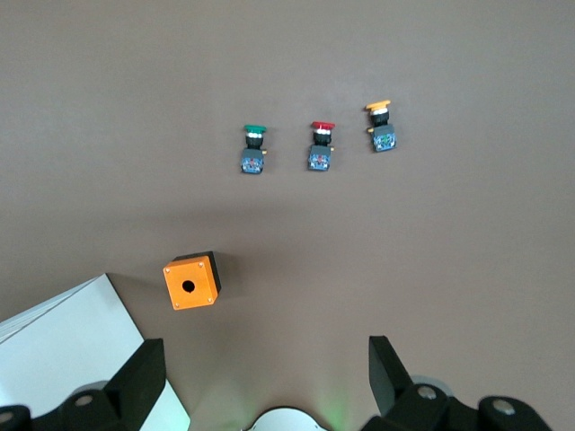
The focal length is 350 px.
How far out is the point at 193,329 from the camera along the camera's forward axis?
668 millimetres

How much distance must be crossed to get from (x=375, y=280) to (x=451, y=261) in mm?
139

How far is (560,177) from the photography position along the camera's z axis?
1.926 ft

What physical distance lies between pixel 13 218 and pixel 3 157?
0.363ft

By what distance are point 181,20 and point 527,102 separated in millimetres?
580

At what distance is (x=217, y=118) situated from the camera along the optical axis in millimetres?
587

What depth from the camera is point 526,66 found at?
553mm

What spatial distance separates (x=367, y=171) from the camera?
0.596 m

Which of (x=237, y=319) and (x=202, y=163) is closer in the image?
(x=202, y=163)

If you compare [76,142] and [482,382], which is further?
[482,382]

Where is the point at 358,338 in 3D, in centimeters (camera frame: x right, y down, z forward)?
(13.0, 23.3, 66.0)

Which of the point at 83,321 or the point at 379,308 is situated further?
the point at 379,308

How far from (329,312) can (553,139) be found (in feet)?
1.592

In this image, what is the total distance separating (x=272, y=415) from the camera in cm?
68.4

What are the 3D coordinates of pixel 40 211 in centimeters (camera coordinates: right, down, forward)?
(-45.4, -1.0, 62.9)

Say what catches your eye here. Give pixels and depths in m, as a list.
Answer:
- green-capped button [254, 148]: 0.579 m

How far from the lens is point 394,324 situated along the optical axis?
0.652 meters

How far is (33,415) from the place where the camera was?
0.410m
